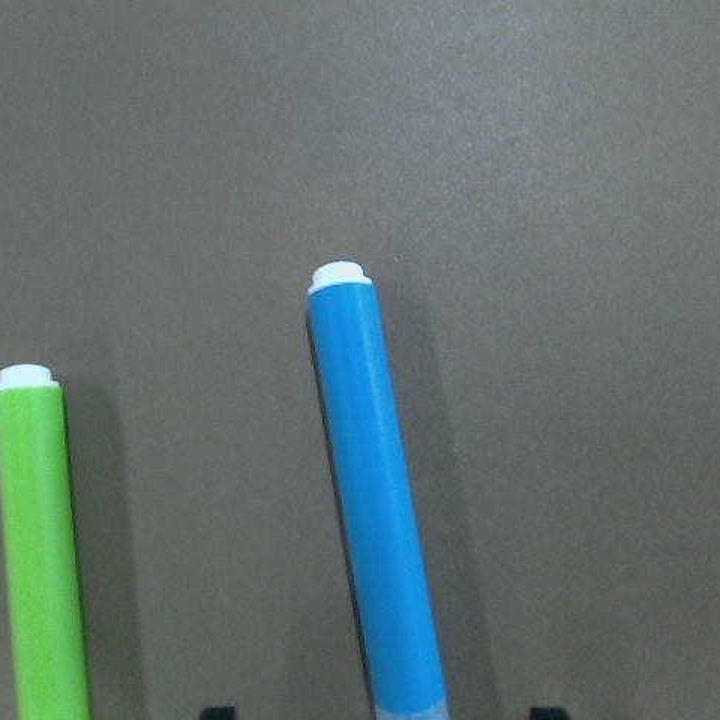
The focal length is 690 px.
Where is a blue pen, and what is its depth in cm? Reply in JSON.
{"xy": [342, 300], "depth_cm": 15.1}
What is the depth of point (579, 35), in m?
0.175
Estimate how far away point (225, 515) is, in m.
0.163
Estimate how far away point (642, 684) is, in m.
0.151
